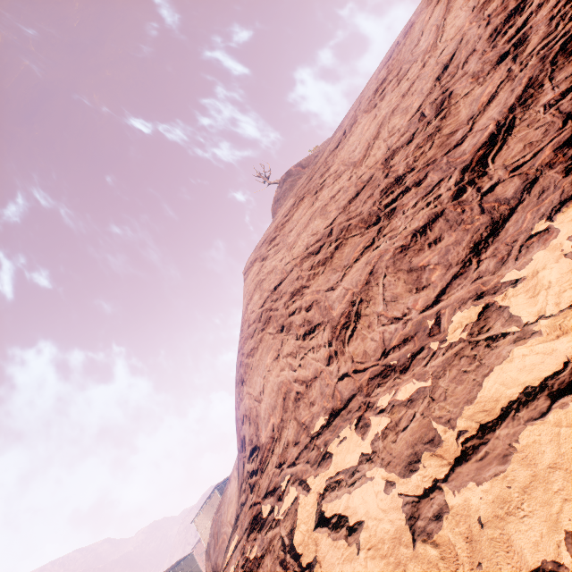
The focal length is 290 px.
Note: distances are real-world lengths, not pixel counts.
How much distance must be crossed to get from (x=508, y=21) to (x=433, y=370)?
19.8 ft

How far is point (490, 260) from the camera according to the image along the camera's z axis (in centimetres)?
279

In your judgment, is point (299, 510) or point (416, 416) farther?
point (299, 510)

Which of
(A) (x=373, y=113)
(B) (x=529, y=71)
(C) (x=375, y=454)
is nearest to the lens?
(C) (x=375, y=454)

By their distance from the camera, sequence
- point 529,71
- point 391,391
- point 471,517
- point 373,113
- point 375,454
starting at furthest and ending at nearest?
point 373,113
point 529,71
point 391,391
point 375,454
point 471,517

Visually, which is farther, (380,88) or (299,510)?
(380,88)

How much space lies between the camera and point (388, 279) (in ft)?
13.8

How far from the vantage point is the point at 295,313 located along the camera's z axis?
631cm

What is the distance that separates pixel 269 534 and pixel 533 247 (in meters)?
4.25

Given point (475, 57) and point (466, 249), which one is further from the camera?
point (475, 57)

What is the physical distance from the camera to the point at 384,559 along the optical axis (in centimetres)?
172

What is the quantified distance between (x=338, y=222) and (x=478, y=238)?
410 centimetres

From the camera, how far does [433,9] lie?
7617mm

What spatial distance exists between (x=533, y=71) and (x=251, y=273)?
362 inches

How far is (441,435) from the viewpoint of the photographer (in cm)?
197

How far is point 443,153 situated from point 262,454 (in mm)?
6314

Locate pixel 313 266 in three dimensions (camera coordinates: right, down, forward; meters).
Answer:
(0.65, -0.46, 6.82)

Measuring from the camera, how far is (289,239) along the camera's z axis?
9422mm

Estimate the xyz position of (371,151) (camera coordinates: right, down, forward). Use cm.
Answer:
(224, -353, 750)

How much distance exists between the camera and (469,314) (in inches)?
104

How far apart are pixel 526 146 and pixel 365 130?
6.30 meters

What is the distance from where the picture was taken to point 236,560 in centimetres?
418

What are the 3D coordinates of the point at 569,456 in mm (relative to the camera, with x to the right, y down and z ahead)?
(1177, 706, 1187)
